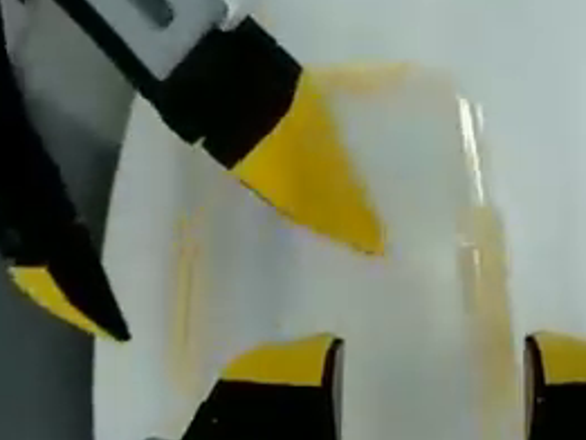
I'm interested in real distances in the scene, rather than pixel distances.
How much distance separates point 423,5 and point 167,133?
0.18 m

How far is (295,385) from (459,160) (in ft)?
0.54

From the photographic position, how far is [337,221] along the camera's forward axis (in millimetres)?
114

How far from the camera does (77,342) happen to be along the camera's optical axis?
300mm

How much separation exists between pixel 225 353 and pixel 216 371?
1.1 cm

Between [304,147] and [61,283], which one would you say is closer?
[304,147]

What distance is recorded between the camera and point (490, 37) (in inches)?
9.07

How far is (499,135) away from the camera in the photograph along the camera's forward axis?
0.704 ft

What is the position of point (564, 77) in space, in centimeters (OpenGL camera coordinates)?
(13.9, 7.1, -20.8)

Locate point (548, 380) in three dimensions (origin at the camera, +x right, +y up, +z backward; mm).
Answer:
(49, -36, -84)

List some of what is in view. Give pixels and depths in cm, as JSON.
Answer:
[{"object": "container", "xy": [398, 245], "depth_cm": 22.1}]

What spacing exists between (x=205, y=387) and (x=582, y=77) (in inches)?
10.13

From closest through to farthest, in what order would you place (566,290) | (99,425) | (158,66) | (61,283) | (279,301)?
1. (158,66)
2. (61,283)
3. (566,290)
4. (279,301)
5. (99,425)

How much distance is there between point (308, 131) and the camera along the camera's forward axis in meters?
0.10

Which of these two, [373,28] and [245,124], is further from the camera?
[373,28]

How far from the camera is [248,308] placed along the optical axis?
244 millimetres

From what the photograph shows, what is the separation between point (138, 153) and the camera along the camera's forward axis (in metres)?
0.30

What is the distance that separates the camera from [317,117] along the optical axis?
0.10 m
